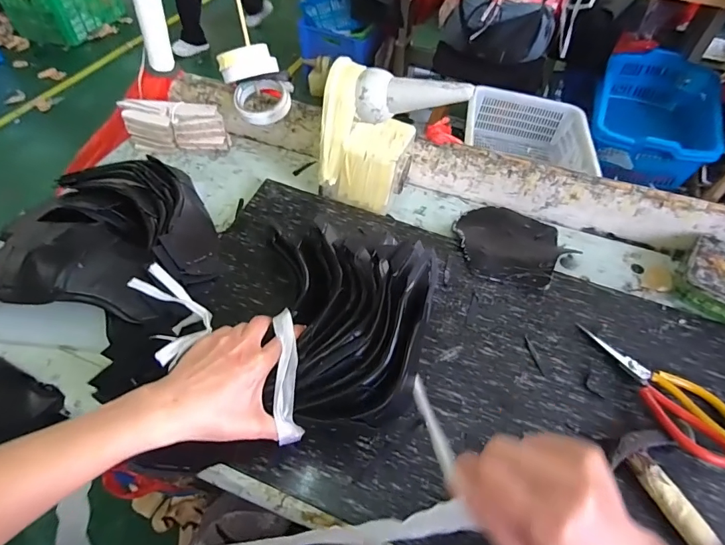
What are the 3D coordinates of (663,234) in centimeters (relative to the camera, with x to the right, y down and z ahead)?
(48.2, -6.1, 64.8)

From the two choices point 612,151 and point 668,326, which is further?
point 612,151

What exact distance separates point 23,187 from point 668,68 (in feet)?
10.135

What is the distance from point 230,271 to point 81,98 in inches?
93.31

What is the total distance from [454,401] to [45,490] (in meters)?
0.381

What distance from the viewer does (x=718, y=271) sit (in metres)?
0.583

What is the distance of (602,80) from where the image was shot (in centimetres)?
170.7

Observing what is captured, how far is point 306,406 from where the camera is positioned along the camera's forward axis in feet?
1.160

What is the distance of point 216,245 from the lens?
597mm

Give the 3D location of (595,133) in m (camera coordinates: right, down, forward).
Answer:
(0.904, -0.539, 1.570)

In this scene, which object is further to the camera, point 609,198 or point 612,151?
point 612,151

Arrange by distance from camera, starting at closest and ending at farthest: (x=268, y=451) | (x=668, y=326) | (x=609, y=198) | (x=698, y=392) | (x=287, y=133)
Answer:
(x=268, y=451)
(x=698, y=392)
(x=668, y=326)
(x=609, y=198)
(x=287, y=133)

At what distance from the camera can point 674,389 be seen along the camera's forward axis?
18.93 inches

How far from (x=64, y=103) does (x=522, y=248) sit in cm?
262.6

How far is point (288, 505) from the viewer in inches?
17.03

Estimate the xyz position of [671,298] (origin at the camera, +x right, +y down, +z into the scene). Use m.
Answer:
(0.459, 0.038, 0.602)

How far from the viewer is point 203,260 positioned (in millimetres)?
563

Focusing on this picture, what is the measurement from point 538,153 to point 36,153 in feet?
7.629

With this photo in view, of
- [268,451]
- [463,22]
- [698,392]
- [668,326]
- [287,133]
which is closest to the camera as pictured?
[268,451]

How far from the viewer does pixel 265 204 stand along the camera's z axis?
0.654 meters

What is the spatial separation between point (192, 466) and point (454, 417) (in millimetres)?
282

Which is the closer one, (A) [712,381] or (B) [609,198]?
(A) [712,381]

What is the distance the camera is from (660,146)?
1501 millimetres
